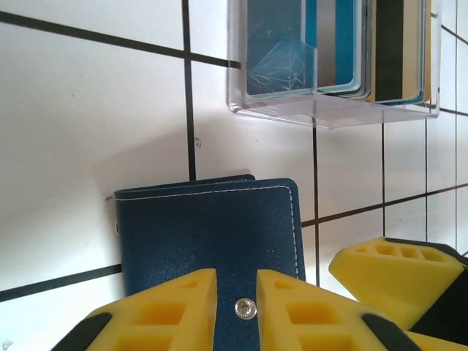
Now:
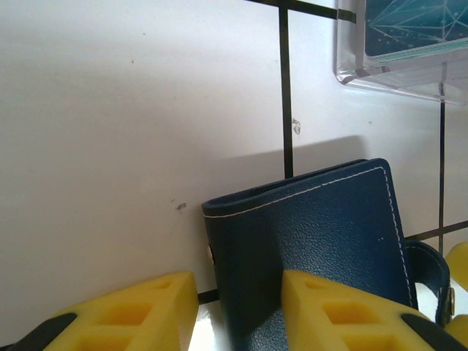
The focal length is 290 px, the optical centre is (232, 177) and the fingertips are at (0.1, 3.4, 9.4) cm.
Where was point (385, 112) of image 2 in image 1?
[268, 133]
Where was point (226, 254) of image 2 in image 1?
[130, 231]
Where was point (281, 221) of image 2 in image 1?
[185, 213]
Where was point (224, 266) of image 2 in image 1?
[129, 241]
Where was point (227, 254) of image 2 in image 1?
[132, 231]
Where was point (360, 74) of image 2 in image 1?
[244, 107]
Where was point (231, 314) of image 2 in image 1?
[129, 285]
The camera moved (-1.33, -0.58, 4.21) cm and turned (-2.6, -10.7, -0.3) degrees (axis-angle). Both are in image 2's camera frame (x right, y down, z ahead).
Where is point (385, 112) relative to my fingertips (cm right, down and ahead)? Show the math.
Same point in image 1: (268, 133)
Lens distortion: small
With the camera's turn undone = (268, 133) rotated by (2.6, 10.7, 0.3) degrees = (326, 118)
Parallax in x = 326 - 385 = -59 px
Pixels from centre = 326 - 232 = 94 px
Depth = (focal length × move right - pixels from centre × move ahead) / parallax = (290 × (-1.33) - 94 × 4.21) / (-59) = (-385.7 - 395.74) / (-59) = -781.44 / (-59) = 13.2 cm
Right of the camera = (x - centre x) × depth / focal length = (385 - 232) × 13.2 / 290 = 7.0 cm
Down from the camera = (y - centre y) × depth / focal length = (112 - 177) × 13.2 / 290 = -3.0 cm
Offset = (right, down, depth) - fingertips = (7.0, -3.0, 13.2) - (0.1, 3.4, 9.4) = (6.9, -6.4, 3.8) cm
Between the fingers? no
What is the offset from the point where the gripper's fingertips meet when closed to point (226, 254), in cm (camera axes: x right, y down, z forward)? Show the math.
Same point in image 1: (130, 231)
Lens distortion: small
With the camera's turn undone = (130, 231) rotated by (2.6, 10.7, 0.3) degrees = (188, 215)
Parallax in y = 215 - 254 = -39 px
Pixels from centre = 215 - 177 = 38 px
Depth = (focal length × move down - pixels from centre × move ahead) / parallax = (290 × (-0.58) - 38 × 4.21) / (-39) = (-168.2 - 159.98) / (-39) = -328.18 / (-39) = 8.4 cm
Right of the camera = (x - centre x) × depth / focal length = (226 - 232) × 8.4 / 290 = -0.2 cm
Down from the camera = (y - centre y) × depth / focal length = (254 - 177) × 8.4 / 290 = 2.2 cm
Offset = (right, down, depth) - fingertips = (-0.2, 2.2, 8.4) - (0.1, 3.4, 9.4) = (-0.3, -1.2, -1.0) cm
Between the fingers? maybe
